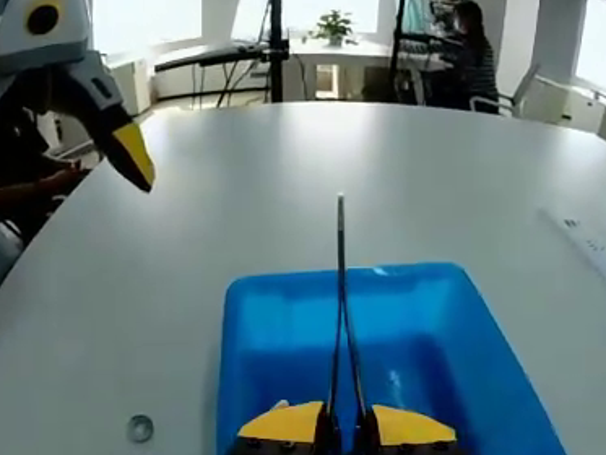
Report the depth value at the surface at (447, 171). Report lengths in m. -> 0.398 m.
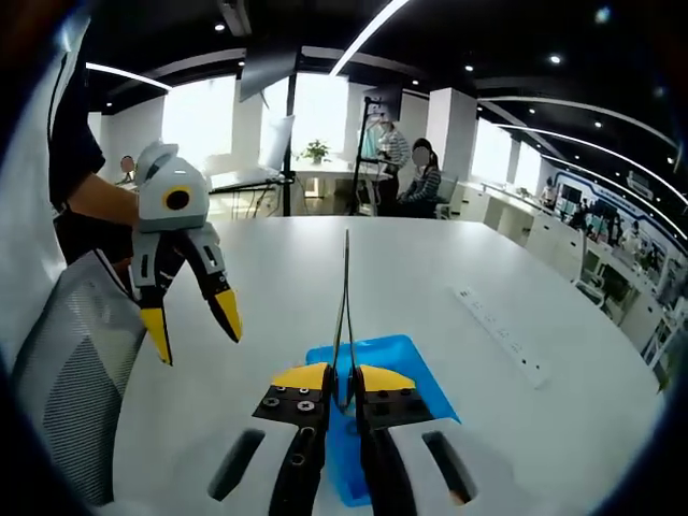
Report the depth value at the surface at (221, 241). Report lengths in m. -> 0.541 m.
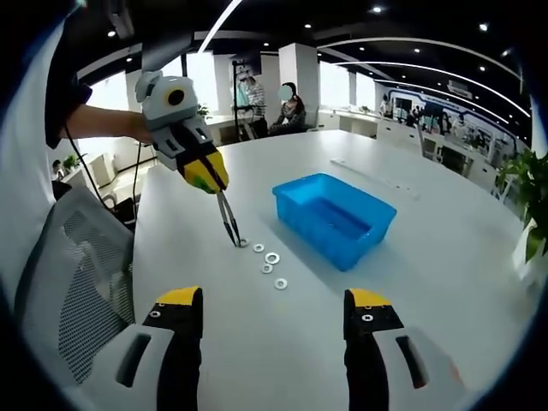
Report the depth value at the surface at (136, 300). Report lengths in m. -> 0.164 m.
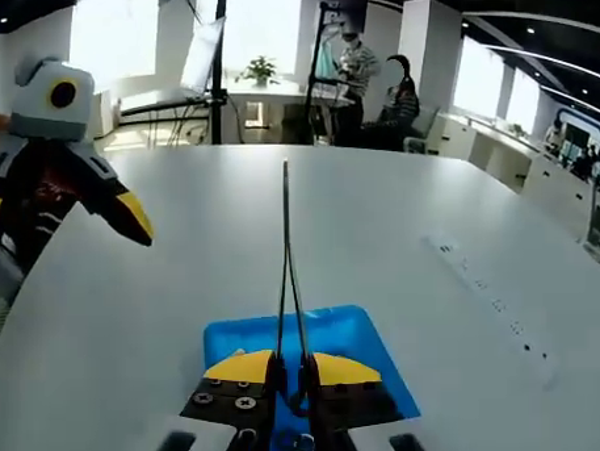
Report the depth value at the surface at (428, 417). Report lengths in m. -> 0.169 m.
